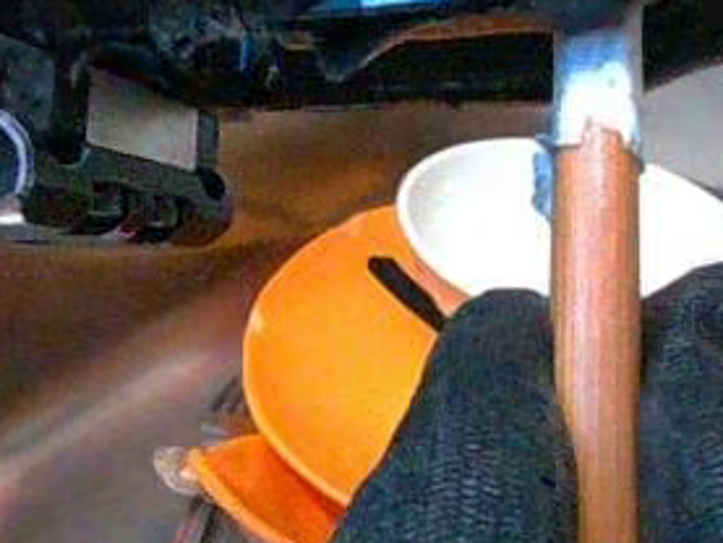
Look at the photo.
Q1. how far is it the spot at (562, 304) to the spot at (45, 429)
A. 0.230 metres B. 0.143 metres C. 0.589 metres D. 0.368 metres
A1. D

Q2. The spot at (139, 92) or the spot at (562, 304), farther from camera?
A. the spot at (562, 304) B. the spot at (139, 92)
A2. B

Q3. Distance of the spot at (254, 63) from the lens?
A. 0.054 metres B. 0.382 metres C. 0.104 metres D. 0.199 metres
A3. C

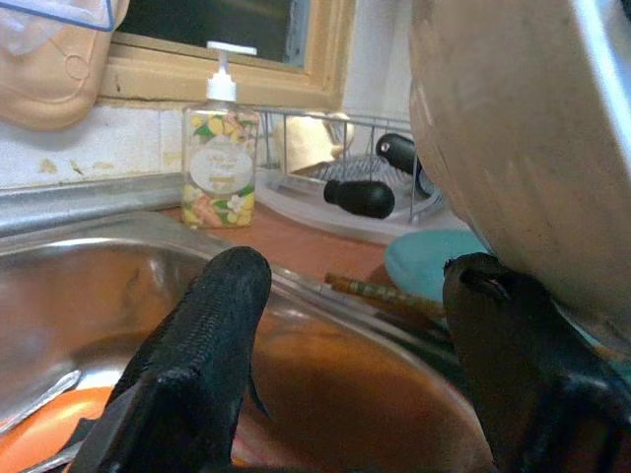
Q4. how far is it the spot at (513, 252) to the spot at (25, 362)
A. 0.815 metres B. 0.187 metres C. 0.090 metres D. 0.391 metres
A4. D

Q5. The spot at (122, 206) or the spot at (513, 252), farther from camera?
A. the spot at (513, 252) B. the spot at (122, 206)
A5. B

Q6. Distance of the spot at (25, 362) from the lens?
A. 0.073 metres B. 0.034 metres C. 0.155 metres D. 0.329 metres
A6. D

